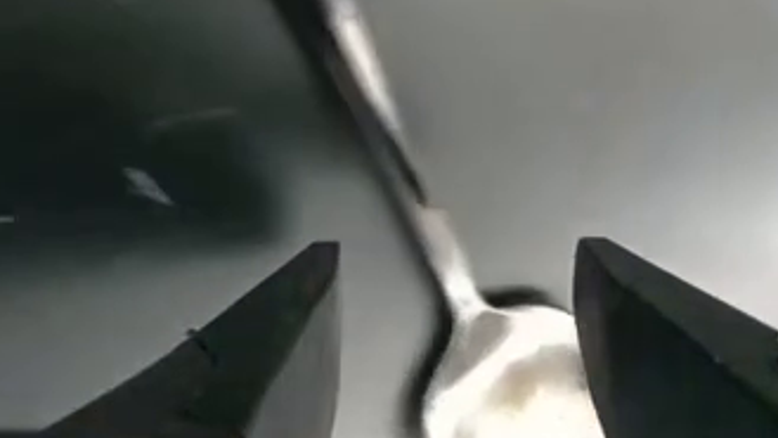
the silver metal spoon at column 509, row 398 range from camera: 15.1 centimetres
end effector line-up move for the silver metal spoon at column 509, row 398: 1.5 centimetres right, 4.5 centimetres down
